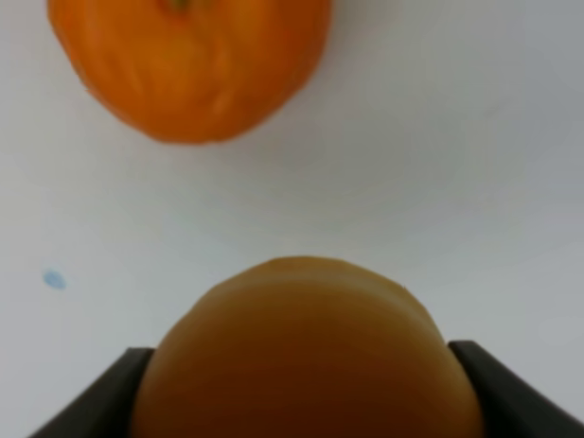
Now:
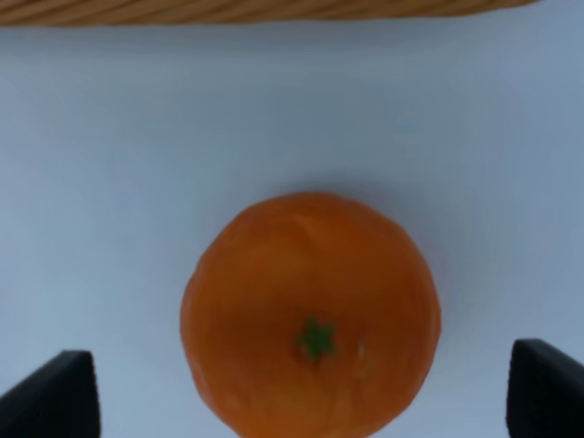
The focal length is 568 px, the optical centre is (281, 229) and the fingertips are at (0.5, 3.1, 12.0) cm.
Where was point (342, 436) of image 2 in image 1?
[235, 101]
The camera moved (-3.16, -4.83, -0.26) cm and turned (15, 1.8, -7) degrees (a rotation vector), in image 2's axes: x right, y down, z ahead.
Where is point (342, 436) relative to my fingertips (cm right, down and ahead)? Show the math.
Same point in image 1: (235, 101)
Lens distortion: small
With the camera's turn undone = (235, 101) rotated by (-15, -1.8, 7) degrees = (225, 246)
Disparity in y = 246 − 436 = -190 px
Pixels from centre = 246 − 229 = 17 px
Depth = (focal length × move down − pixels from centre × move ahead) / disparity = (568 × (-4.83) − 17 × (-0.26)) / (-190) = (-2743.44 − (-4.42)) / (-190) = -2739.02 / (-190) = 14.4 cm
Right of the camera = (x − centre x) × depth / focal length = (342 − 281) × 14.4 / 568 = 1.5 cm
Down from the camera = (y − centre y) × depth / focal length = (436 − 229) × 14.4 / 568 = 5.2 cm
From the fingertips = (right, down, depth) − fingertips = (1.5, 5.2, 14.4) − (0.5, 3.1, 12.0) = (1.0, 2.1, 2.4) cm
If I closed now, would that point be between the fingertips? no
